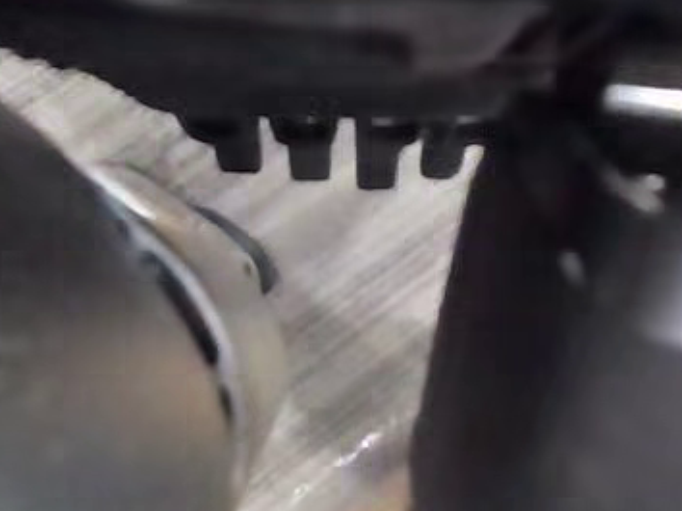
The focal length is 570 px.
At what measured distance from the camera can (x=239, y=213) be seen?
1.917ft

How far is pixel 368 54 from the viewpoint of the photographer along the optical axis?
5.5cm

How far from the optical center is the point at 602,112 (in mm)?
50

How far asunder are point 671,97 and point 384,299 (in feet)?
1.937

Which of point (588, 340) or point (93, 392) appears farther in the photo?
point (93, 392)

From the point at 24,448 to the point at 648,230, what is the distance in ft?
0.214

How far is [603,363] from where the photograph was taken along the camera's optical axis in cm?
4.9

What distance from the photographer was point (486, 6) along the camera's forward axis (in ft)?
0.165

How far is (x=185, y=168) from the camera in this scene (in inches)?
22.33

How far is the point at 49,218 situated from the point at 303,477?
651 mm

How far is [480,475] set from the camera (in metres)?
0.061

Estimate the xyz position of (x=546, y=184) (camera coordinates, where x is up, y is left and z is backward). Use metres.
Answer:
(0.006, -0.018, -0.051)

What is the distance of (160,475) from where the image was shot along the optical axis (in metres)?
0.084

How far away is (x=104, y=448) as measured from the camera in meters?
0.074

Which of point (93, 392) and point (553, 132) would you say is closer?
point (553, 132)

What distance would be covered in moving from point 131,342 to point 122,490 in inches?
0.82

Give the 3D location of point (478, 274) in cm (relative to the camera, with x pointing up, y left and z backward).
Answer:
(-0.2, -1.5, -6.1)

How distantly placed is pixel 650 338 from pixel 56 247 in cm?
7.0

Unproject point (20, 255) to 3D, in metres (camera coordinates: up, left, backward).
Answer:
(0.000, 0.039, -0.070)

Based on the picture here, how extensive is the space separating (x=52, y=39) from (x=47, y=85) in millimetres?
562
